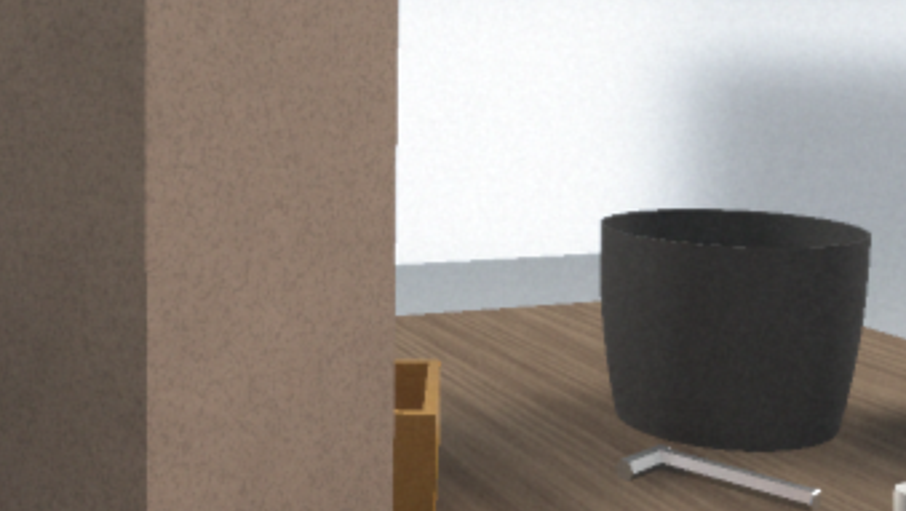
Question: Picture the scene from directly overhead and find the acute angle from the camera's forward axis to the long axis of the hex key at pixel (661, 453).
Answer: ~48 degrees.

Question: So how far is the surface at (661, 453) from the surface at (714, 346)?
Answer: ~4.4 centimeters.

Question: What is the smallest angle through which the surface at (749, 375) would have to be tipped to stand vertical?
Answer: ~8 degrees.

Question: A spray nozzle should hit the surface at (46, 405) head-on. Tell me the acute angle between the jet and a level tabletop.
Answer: ~0 degrees.

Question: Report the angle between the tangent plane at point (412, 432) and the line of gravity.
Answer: ~0 degrees.

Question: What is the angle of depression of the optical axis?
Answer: ~10 degrees.

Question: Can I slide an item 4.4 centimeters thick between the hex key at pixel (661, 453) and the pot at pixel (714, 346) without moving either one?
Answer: No.

